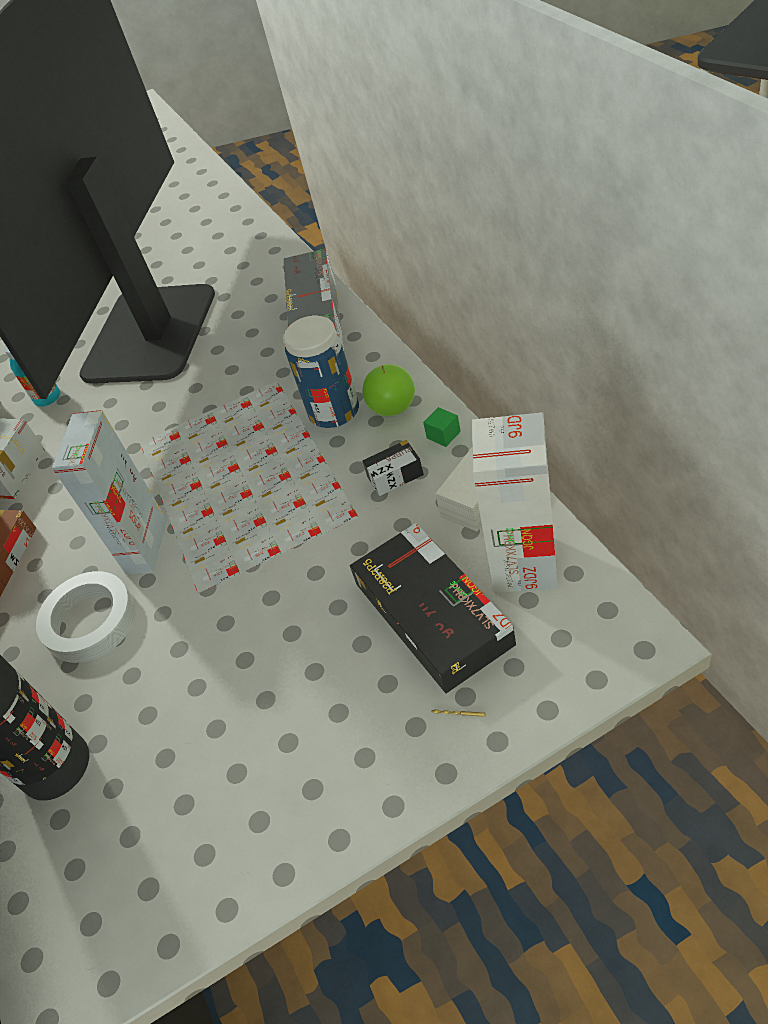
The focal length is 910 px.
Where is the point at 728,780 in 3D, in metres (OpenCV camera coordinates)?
(0.581, 0.453, 1.529)

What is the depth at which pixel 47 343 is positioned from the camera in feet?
3.76

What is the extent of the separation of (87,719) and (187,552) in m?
0.23

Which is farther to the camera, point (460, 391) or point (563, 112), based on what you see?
point (460, 391)

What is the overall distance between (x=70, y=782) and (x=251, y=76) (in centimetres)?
290.2

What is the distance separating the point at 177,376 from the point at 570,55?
679mm

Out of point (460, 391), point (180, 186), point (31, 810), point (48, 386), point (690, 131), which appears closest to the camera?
point (31, 810)

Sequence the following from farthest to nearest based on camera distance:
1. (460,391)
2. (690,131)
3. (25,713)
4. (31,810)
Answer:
(460,391) > (690,131) > (31,810) > (25,713)

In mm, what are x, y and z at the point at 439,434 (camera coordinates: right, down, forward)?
(69, -96, 1123)

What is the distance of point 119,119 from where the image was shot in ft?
4.33

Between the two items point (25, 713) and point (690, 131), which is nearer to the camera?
point (25, 713)

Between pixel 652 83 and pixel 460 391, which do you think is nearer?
pixel 652 83

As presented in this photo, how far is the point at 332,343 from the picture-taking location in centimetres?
110.7

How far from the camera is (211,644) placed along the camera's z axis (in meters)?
1.01

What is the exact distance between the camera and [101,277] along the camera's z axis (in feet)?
4.17

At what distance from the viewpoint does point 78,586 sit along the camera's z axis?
1073 millimetres

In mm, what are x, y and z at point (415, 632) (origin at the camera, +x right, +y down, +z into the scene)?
(32, 123, 922)

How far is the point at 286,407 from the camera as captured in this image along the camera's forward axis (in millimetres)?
1241

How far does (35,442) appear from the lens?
126.1 centimetres

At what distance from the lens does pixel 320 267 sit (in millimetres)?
1327

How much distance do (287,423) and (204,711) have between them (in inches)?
16.78

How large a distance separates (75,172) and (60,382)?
1.057 ft

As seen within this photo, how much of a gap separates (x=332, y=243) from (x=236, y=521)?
4.872 ft
